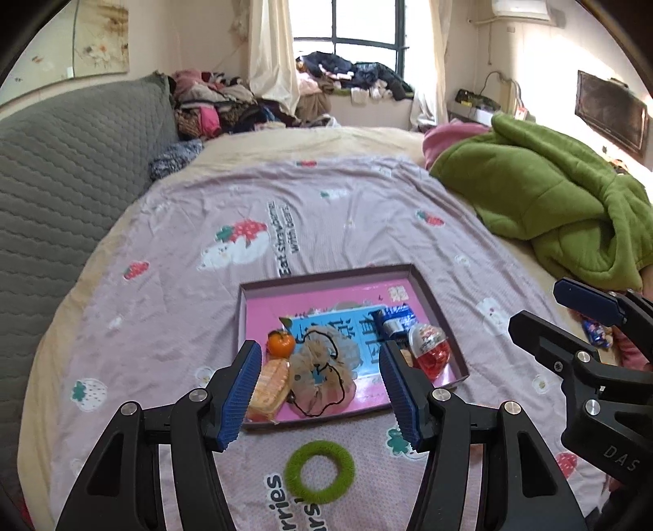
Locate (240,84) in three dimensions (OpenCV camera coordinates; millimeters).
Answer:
(-723, -1732, 1650)

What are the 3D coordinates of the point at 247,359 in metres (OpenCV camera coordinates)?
(-0.033, 0.035, 0.104)

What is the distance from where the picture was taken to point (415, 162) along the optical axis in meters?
0.889

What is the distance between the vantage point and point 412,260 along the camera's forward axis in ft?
1.560

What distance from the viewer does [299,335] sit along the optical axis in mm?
361

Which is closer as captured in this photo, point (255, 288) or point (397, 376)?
point (397, 376)

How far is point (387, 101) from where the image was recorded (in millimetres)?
2193

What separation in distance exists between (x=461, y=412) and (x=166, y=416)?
101mm

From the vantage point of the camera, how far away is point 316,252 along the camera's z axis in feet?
1.614

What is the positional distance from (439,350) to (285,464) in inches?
9.16

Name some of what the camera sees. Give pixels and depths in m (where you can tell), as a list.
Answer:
- green fuzzy ring (319,470)
- shallow box tray (433,302): 0.371 m
- red-and-white plastic egg (431,347): 0.288 m
- grey quilted headboard (61,184)
- blue packet (394,321): 0.345 m
- wrapped cake (267,386): 0.272 m

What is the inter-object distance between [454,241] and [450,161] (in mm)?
322

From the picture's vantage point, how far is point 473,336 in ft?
1.137

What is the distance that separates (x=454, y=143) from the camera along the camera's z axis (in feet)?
2.097

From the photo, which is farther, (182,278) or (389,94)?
(389,94)

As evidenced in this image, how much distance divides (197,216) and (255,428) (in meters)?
0.532

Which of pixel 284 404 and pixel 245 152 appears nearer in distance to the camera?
pixel 284 404

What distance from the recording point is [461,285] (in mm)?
423
